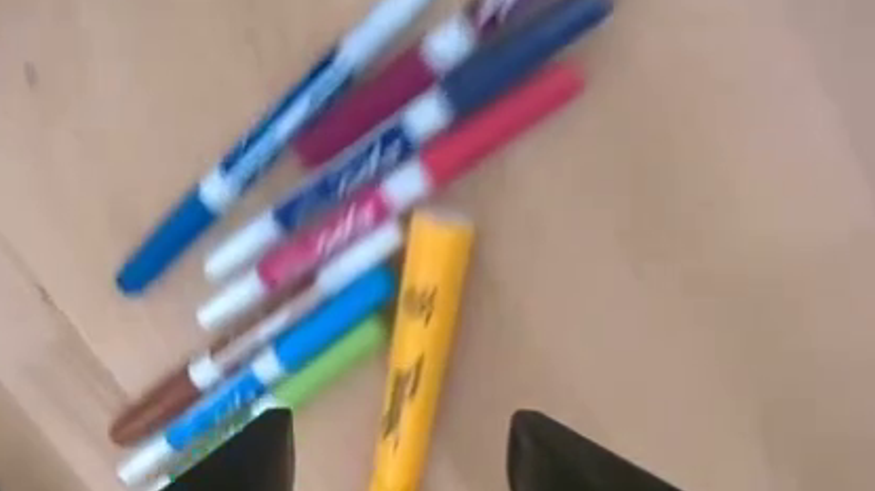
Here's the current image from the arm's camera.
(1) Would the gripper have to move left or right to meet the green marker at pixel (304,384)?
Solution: Pretty sure it's left.
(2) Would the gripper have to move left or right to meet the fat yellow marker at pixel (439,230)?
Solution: Pretty sure it's right.
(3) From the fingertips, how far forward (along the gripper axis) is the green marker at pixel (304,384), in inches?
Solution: 4.9in from the fingertips.
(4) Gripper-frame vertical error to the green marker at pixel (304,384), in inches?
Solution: It's 1.7in down in the gripper's frame.
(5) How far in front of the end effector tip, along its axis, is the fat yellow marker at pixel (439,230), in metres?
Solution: Looks like 0.109m.
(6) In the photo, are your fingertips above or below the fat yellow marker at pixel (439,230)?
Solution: In the photo, the fingertips are below the fat yellow marker at pixel (439,230).
